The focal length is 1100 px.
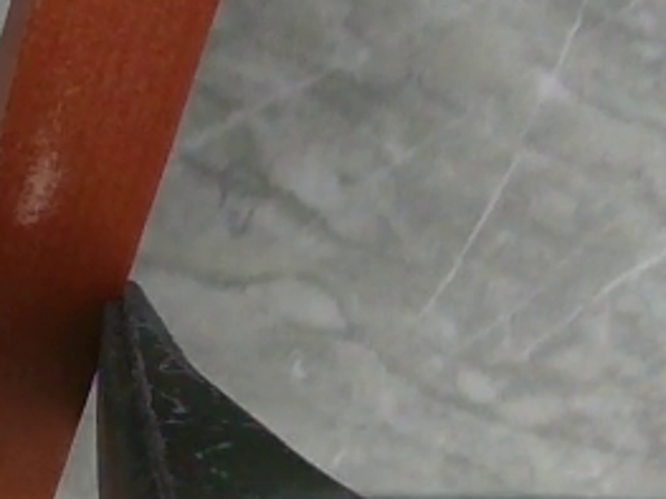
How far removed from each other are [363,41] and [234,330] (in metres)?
0.06

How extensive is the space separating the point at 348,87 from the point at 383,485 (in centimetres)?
8.4

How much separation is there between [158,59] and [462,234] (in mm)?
95

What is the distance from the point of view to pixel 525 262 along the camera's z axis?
0.21m

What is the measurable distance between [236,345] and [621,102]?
79mm

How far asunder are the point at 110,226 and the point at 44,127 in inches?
0.61

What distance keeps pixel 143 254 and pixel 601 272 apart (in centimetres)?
8.6

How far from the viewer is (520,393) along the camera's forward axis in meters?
0.23

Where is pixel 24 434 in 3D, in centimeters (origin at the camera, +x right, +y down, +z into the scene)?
(-4.0, 2.4, 14.0)

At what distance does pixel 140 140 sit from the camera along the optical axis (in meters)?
0.13

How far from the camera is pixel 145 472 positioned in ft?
0.27

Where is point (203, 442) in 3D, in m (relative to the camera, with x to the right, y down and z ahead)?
(-0.011, 0.016, 0.090)

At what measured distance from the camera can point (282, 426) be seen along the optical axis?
8.40 inches

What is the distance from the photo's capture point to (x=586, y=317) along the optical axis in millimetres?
223

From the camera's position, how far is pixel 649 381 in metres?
0.23

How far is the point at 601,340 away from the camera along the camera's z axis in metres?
0.23

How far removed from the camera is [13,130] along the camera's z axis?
120mm

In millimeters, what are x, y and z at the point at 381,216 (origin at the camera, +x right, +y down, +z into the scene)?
(7, -6, 199)
